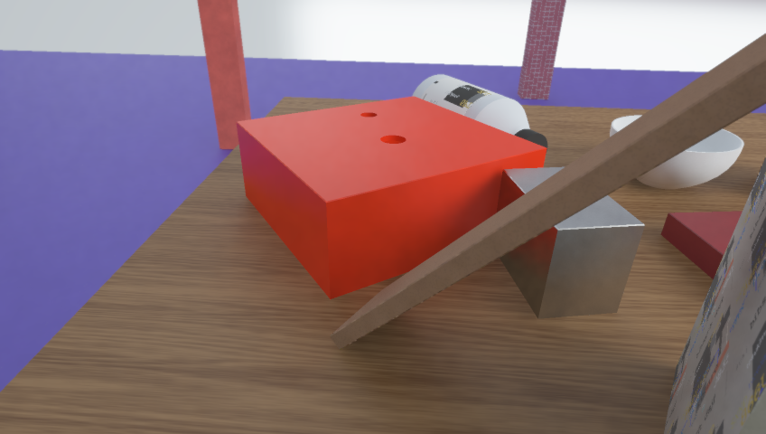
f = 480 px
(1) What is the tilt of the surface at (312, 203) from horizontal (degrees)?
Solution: 90
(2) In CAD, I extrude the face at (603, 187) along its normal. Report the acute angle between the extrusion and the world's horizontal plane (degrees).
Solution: 0
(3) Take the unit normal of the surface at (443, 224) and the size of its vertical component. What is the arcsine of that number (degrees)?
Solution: 0
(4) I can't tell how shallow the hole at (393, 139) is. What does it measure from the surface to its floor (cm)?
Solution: 0.4
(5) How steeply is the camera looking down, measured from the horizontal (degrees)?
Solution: 28
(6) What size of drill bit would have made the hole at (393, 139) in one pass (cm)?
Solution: 1.7
